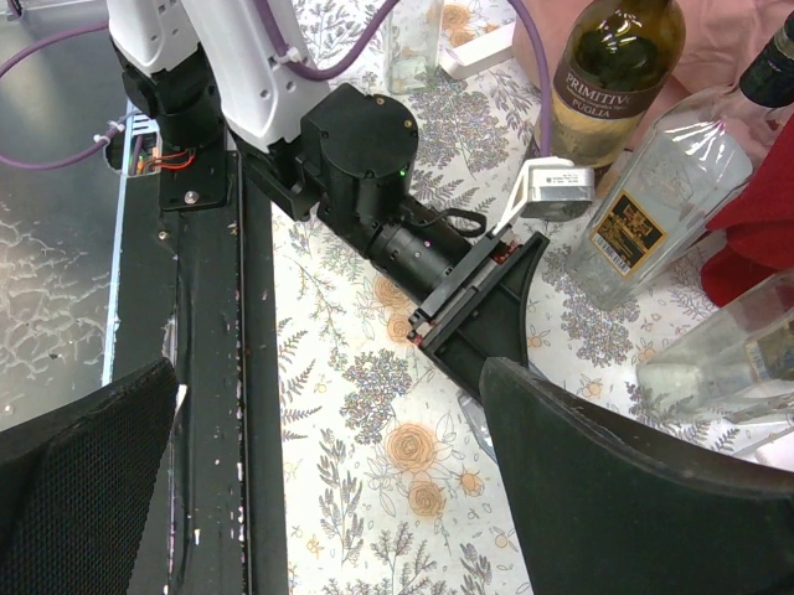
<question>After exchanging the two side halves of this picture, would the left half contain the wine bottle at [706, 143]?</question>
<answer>Yes</answer>
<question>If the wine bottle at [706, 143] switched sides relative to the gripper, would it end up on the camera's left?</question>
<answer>Yes</answer>
